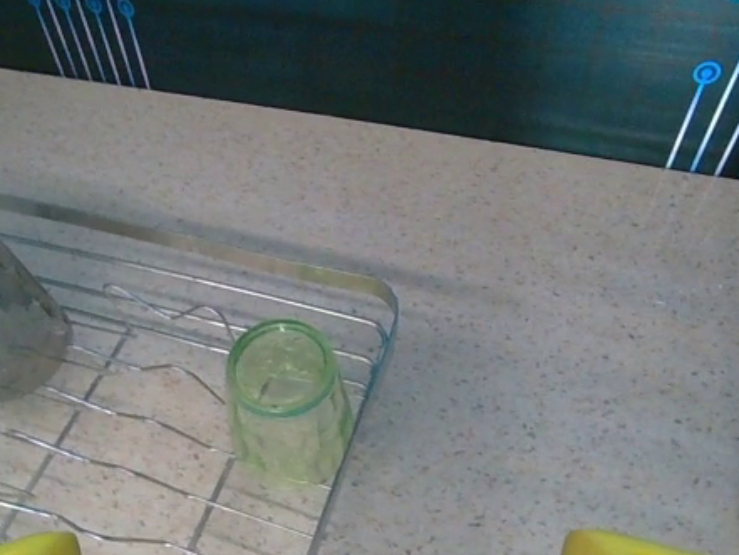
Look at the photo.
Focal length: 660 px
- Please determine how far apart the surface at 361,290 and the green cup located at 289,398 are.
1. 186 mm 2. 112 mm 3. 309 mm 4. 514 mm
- 1.
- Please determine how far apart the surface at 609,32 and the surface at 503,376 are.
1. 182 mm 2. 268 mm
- 2.
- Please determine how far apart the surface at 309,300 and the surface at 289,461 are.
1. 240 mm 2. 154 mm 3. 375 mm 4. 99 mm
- 2.
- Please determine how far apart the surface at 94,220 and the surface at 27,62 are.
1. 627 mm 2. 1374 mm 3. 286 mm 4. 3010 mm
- 3.
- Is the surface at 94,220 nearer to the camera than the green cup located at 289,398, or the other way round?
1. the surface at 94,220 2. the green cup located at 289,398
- 2.
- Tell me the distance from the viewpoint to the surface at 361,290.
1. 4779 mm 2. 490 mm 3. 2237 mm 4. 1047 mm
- 2.
